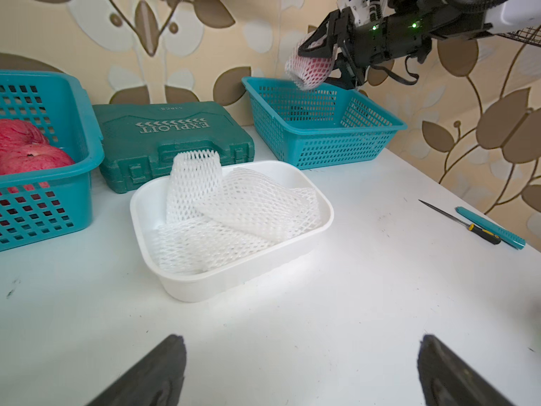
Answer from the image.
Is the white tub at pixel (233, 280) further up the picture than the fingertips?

Yes.

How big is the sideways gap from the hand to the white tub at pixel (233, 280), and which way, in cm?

Left 8.2 cm.

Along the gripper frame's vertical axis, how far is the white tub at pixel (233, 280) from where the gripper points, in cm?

Down 11.0 cm.

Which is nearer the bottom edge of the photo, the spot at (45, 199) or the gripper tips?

The gripper tips.

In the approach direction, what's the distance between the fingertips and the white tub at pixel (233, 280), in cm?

15.7 cm.

